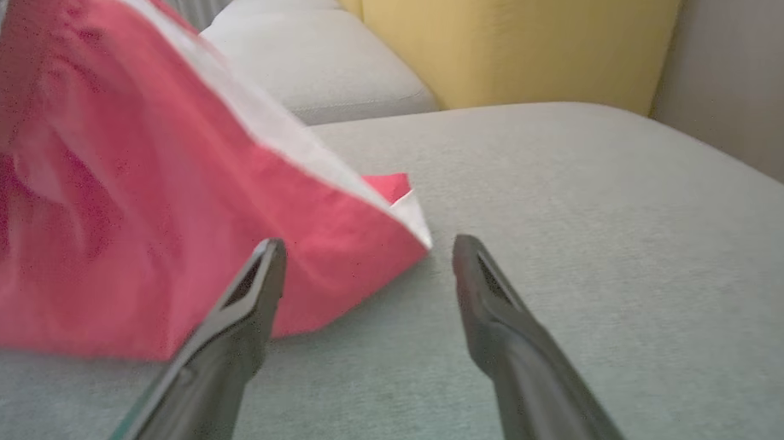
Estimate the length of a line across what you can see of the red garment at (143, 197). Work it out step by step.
Real size ≈ 16.2 cm
Edges: (34, 349), (231, 77)
Apparent size = √((231 - 34)² + (349 - 77)²) = 336 px
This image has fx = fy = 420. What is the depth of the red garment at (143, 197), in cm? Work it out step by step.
Depth = focal length · real size / apparent size = 420 · 16.2 / 336 = 20.2 cm
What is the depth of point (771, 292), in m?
0.223
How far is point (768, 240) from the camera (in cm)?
25.8
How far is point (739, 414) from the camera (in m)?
0.171
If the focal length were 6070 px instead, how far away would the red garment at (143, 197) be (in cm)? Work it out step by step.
Depth = focal length · real size / apparent size = 6070 · 16.2 / 336 = 292.7 cm
